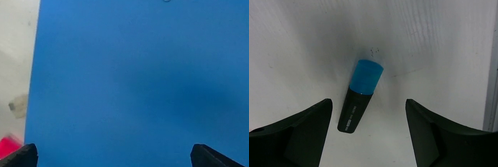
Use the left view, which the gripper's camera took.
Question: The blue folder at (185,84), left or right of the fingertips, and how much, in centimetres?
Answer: For the fingers to line up with the blue folder at (185,84), the hand should shift 6.2 centimetres to the right.

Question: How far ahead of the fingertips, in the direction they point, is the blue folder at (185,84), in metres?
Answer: Projected onto the approach axis, the distance from the fingertips to the blue folder at (185,84) comes to 0.095 metres.

